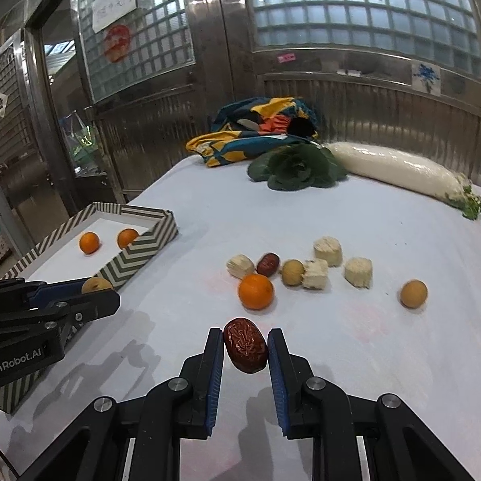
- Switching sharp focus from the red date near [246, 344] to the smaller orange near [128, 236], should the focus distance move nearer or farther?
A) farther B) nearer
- A) farther
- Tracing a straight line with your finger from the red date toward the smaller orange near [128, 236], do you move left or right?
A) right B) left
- B) left
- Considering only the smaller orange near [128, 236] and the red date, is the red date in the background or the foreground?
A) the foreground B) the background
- A) the foreground
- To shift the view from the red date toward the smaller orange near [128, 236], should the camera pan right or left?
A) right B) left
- B) left
